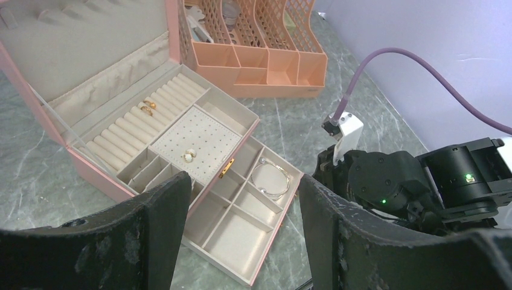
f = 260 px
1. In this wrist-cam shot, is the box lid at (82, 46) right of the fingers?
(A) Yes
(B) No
(B)
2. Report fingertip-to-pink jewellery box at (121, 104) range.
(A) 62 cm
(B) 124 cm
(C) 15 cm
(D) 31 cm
(D)
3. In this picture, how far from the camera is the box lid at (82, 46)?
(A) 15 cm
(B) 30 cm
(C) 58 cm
(B)
